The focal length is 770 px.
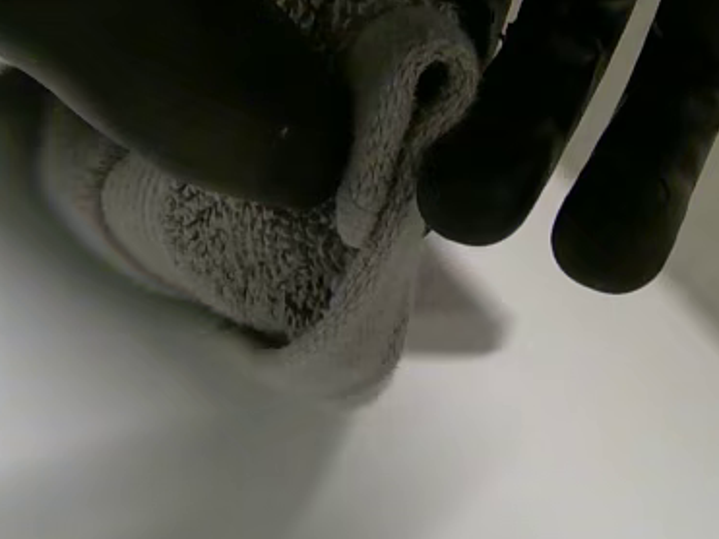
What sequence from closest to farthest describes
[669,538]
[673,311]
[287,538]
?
[287,538]
[669,538]
[673,311]

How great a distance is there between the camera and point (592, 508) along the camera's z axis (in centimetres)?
33.1

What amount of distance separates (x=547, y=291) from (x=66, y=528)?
331mm

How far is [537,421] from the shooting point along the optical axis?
0.35 metres

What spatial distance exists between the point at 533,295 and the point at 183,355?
0.25 meters

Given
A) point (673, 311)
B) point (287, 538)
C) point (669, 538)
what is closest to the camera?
point (287, 538)

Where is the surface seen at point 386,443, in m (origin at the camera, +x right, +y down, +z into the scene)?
(0.010, 0.066, 0.286)

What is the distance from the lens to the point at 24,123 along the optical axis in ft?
0.94

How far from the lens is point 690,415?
1.514ft

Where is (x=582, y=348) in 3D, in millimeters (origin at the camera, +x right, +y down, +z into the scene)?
(129, 46, 439)

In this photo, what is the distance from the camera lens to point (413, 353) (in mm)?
334

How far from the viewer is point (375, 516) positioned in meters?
0.26

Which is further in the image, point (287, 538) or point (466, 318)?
point (466, 318)

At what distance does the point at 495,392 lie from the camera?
0.35 metres

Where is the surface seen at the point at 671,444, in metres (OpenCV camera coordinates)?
(0.174, 0.098, 0.418)

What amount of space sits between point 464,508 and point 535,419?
8.5 cm

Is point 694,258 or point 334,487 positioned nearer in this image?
point 334,487

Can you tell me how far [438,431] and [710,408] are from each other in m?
0.27

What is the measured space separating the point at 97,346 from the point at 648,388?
333 mm

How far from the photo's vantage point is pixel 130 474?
0.22 meters

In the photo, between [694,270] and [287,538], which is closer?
[287,538]

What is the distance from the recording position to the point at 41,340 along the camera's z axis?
0.23 m

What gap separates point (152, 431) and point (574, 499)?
0.626ft
